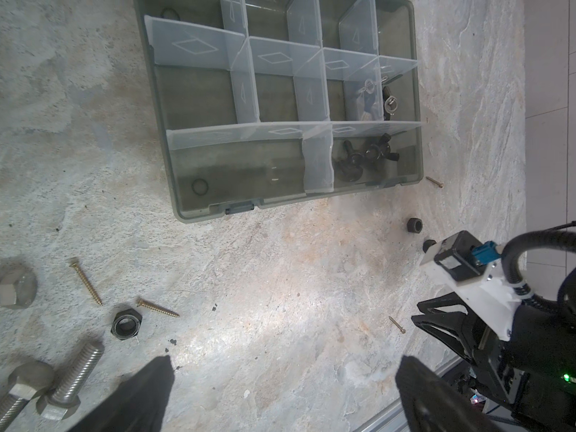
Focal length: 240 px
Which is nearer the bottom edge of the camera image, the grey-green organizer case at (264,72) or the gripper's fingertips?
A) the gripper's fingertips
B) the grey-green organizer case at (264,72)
A) the gripper's fingertips
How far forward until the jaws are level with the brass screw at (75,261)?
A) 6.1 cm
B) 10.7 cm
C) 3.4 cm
B) 10.7 cm
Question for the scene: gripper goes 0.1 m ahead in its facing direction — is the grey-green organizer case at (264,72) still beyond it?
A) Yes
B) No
A) Yes
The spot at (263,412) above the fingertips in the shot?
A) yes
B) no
B) no
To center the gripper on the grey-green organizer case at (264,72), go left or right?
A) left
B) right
A) left
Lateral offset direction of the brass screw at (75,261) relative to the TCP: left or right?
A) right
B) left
B) left
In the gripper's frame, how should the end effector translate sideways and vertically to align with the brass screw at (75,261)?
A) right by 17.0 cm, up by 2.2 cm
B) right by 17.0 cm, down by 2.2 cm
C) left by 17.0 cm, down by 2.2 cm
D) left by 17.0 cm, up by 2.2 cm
C) left by 17.0 cm, down by 2.2 cm
